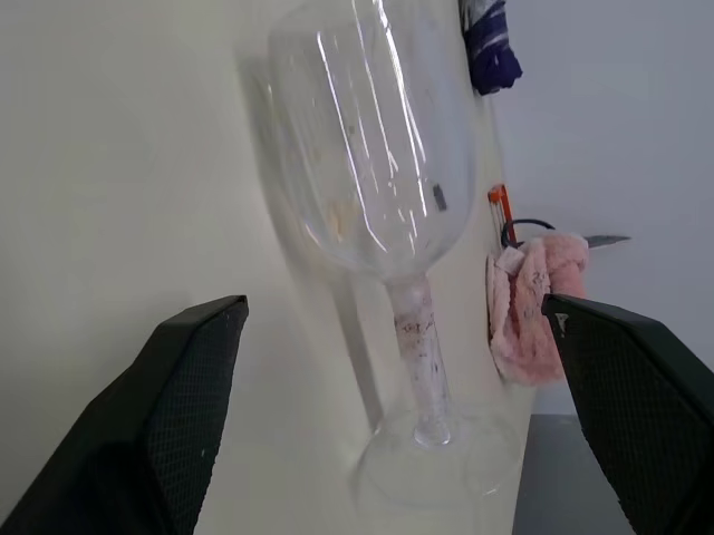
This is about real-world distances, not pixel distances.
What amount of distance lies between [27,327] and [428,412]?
139 mm

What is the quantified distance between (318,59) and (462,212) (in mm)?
69

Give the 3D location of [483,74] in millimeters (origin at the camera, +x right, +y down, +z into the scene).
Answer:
(145, -213, 472)

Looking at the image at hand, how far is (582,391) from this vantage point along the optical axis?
86 millimetres

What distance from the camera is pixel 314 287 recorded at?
0.556 feet

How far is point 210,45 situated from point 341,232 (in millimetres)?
72

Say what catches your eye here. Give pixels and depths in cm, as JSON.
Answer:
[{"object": "stem", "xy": [421, 352], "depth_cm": 16.8}]

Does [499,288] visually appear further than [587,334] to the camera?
Yes

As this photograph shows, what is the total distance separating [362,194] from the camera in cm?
14.0

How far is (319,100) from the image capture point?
0.138m

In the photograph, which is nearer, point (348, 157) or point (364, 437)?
point (348, 157)

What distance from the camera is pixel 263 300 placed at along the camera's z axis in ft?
0.470

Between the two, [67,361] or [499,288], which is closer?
[67,361]

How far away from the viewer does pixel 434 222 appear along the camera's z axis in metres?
0.145

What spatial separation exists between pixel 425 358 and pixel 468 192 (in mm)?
64

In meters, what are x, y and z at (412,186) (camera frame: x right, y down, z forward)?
(0.020, -0.026, 0.139)

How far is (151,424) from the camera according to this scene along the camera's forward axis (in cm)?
5.8

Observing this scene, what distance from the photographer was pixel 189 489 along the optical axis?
6.8 centimetres
